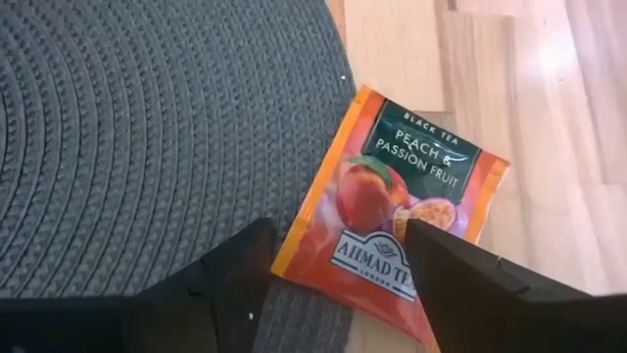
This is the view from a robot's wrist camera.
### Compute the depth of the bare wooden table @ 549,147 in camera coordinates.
~13.3 cm

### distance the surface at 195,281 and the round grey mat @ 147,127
~7.0 cm

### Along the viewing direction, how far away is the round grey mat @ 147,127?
~11.0 cm

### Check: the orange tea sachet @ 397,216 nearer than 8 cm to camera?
no

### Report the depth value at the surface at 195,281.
~6.2 cm

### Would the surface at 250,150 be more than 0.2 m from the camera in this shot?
no

